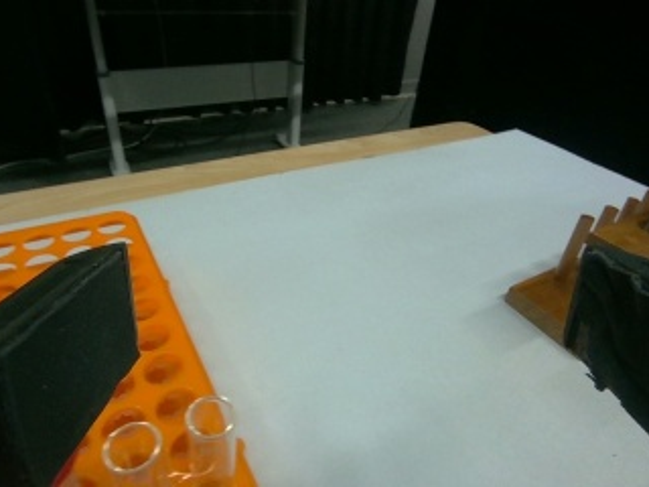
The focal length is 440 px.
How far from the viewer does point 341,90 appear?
253.3 cm

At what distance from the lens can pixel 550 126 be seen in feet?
3.855

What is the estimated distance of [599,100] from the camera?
1.048 meters

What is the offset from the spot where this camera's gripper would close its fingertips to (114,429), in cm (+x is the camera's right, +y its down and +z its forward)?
(-9.6, 7.3, 7.2)

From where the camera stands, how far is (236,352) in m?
0.283

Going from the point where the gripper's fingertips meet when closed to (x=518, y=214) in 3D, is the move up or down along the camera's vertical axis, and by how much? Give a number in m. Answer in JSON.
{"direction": "up", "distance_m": 0.038}

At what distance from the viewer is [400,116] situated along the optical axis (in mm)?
2551

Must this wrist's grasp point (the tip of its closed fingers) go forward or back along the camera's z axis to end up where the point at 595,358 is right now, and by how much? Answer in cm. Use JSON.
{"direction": "back", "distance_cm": 3.3}

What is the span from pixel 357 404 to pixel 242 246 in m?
0.173

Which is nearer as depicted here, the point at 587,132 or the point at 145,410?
the point at 145,410

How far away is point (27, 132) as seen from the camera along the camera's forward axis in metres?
1.505

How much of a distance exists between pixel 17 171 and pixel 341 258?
1814mm

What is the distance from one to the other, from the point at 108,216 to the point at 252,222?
0.131 metres

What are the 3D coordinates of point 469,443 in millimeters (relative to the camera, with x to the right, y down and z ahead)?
(80, 111, 247)

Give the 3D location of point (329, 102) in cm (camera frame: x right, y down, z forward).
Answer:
(2.6, -80.9, 253.1)

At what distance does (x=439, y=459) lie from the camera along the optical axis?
0.237m

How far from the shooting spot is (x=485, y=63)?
4.363 ft

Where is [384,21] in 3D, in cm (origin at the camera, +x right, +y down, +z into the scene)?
(32.6, -122.3, 243.1)

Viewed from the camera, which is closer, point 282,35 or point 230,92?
point 230,92

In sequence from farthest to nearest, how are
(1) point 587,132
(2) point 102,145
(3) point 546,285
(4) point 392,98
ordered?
(4) point 392,98, (2) point 102,145, (1) point 587,132, (3) point 546,285

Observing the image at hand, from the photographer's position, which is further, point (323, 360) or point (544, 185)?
point (544, 185)

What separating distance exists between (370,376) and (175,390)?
4.91 inches

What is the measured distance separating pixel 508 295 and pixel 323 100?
2325mm

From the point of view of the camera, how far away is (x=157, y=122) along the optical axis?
213.4 centimetres

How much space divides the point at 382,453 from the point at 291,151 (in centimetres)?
43.4

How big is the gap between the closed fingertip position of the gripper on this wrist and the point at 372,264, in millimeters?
260

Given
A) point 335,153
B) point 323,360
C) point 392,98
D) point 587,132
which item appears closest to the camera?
point 323,360
